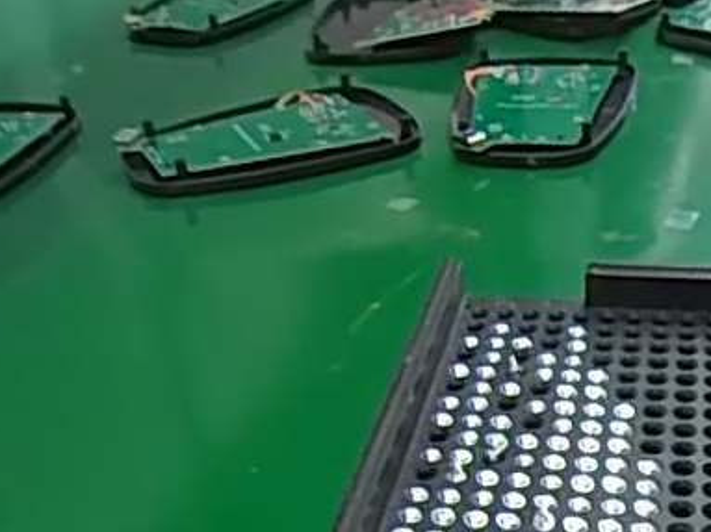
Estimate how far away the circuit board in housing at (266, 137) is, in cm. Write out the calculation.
Edge pixels: (124, 172), (411, 114)
Real size ≈ 10.0 cm
Size in pixels = sqrt((411 - 124)^2 + (172 - 114)^2) = 293 px
Focal length ≈ 1120 px
Distance from the camera = focal length * real size / size in pixels = 1120 * 10.0 / 293 = 38.2 cm
